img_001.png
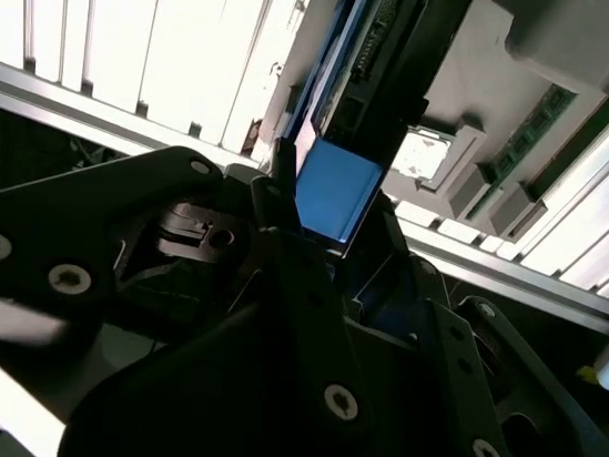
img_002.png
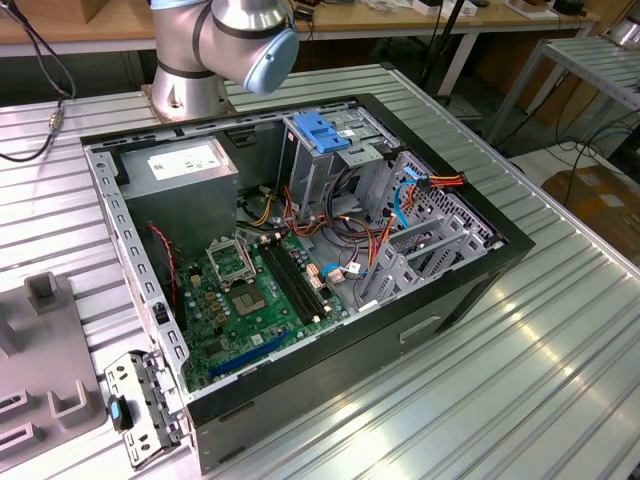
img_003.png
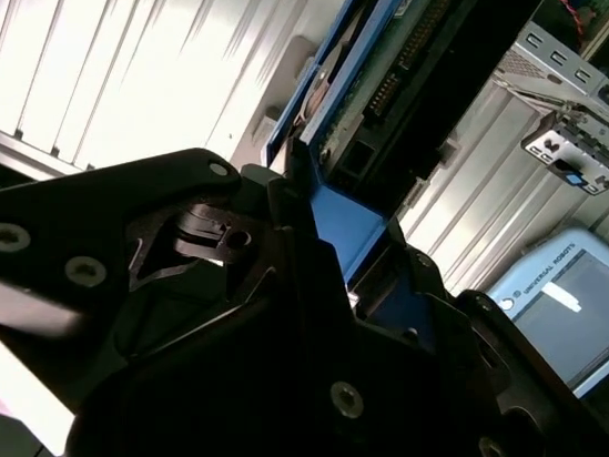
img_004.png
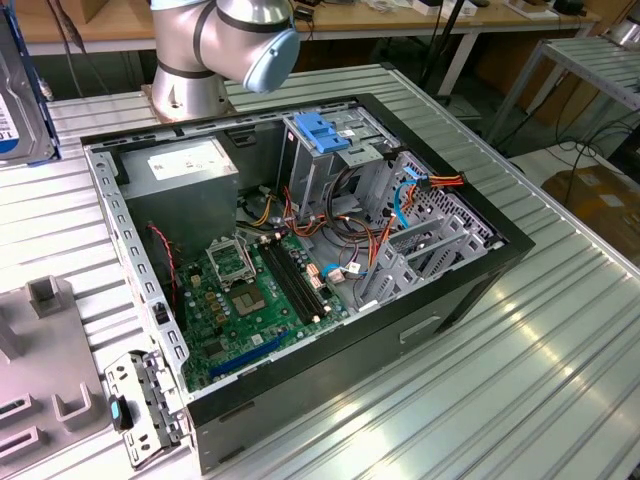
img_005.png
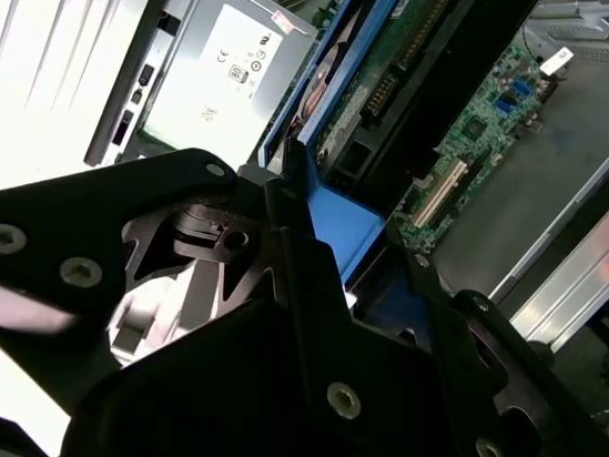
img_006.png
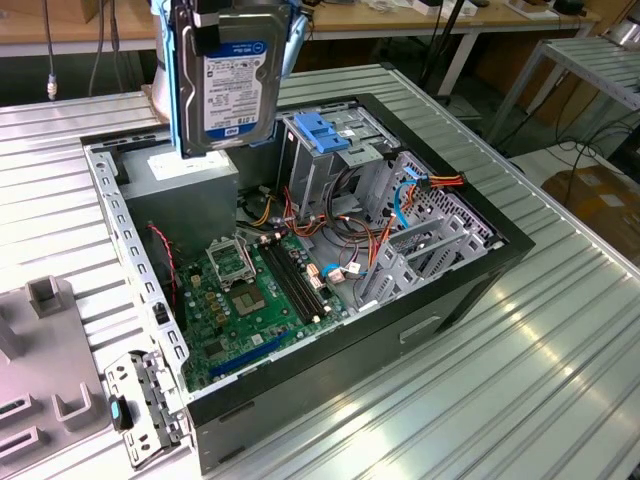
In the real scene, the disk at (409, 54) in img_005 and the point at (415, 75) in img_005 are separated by 7 mm, point to point.
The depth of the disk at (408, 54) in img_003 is 122 mm.
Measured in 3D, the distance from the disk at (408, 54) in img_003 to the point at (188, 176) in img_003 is 70 mm.
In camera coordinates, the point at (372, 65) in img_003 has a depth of 139 mm.
